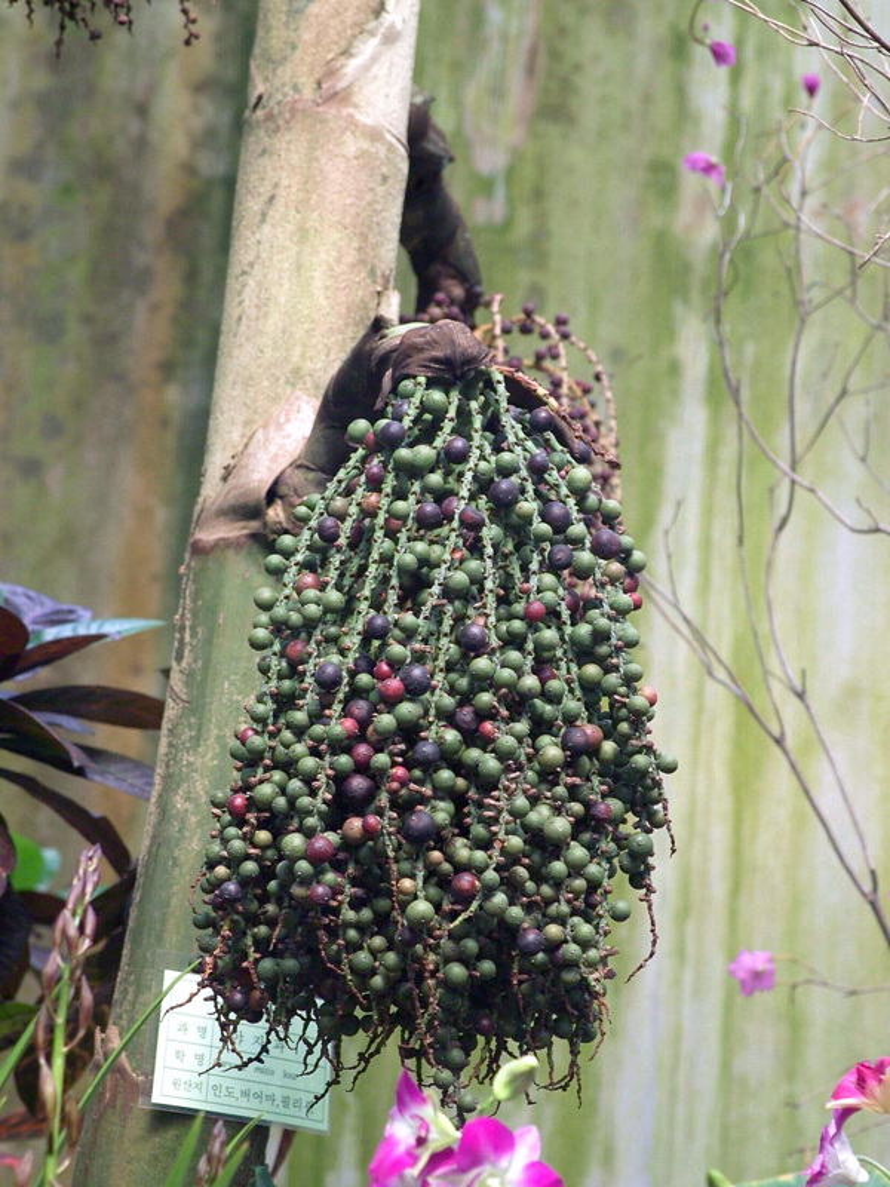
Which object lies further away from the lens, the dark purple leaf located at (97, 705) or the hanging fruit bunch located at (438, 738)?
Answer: The dark purple leaf
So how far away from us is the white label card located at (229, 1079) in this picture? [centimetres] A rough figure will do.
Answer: Approximately 142cm
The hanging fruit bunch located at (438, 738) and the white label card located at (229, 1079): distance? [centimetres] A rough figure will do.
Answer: Approximately 35cm
